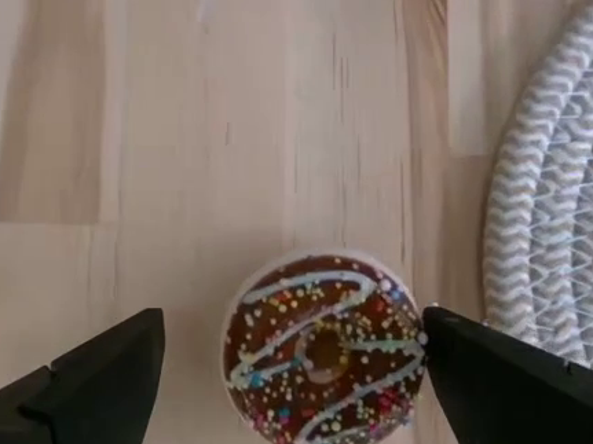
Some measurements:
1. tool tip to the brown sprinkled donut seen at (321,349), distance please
11 mm
